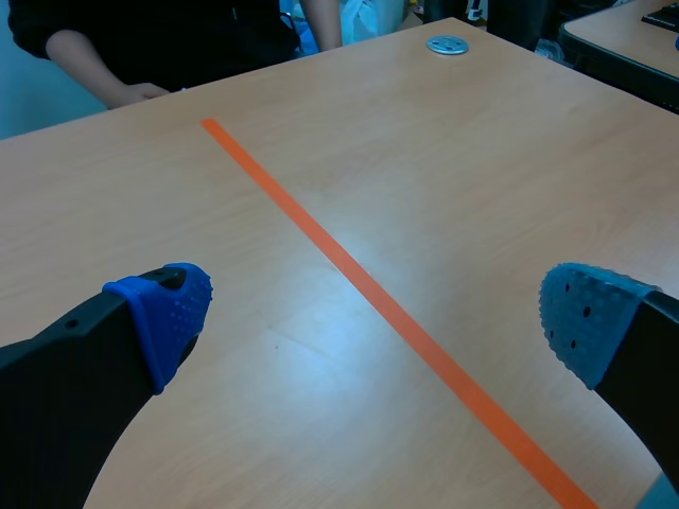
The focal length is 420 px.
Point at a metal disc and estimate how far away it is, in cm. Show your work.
Pixel: (447, 45)
Edge pixels: (427, 45), (468, 45)
Span in pixels = 468 - 427 = 41 px
Actual span ≈ 7.4 cm
Depth = focal length * actual span / span in pixels = 420 * 7.4 / 41 = 75.8 cm
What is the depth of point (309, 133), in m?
0.538
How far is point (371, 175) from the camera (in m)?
0.486
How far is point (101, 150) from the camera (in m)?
0.500
